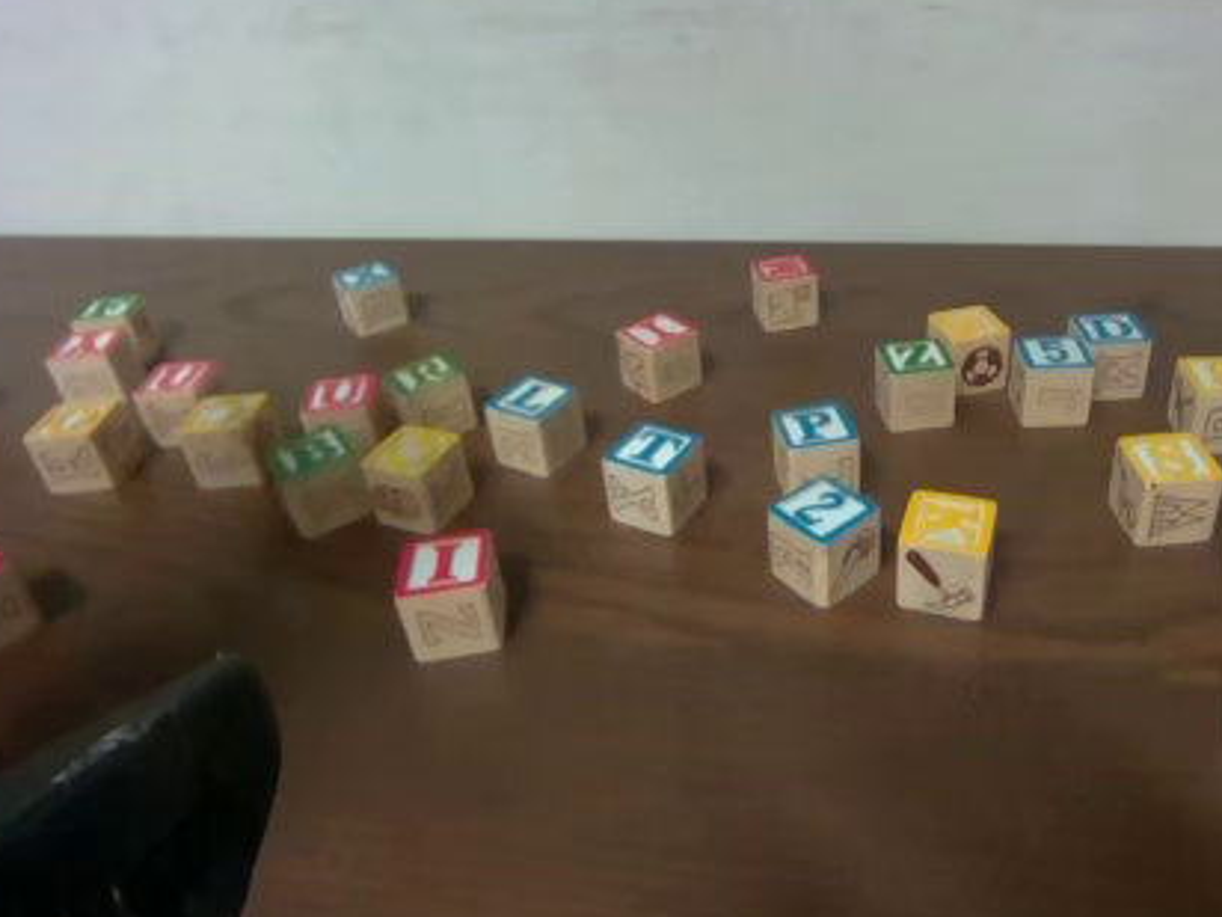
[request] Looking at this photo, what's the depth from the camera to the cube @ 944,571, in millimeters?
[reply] 328
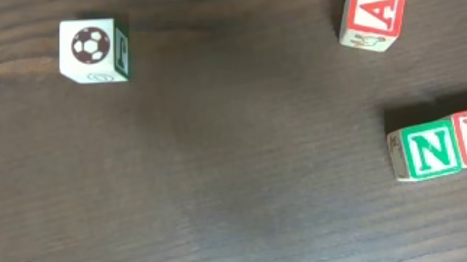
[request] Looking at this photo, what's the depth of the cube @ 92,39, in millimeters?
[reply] 258
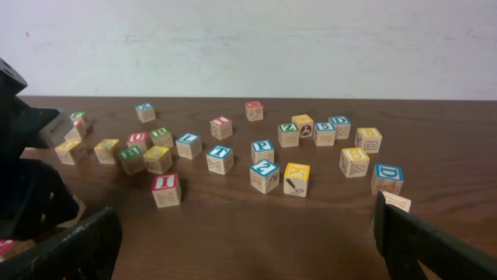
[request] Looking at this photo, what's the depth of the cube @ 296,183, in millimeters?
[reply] 324
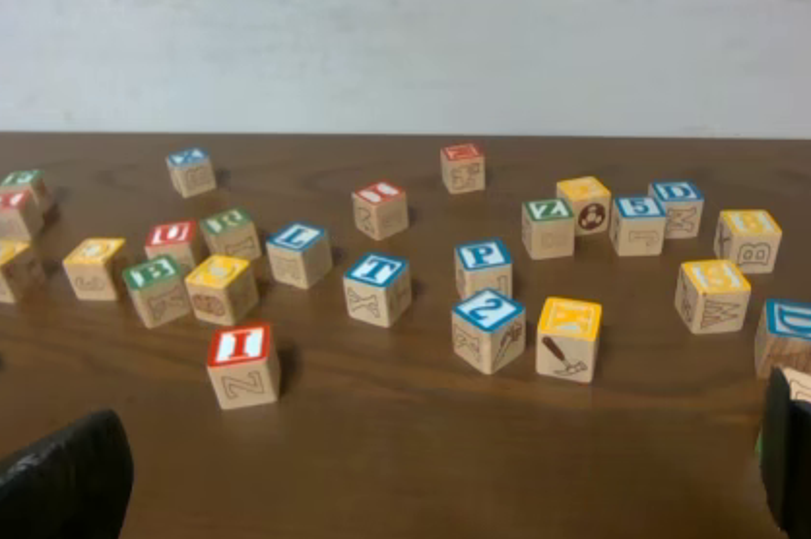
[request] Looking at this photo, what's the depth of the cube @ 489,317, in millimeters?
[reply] 334
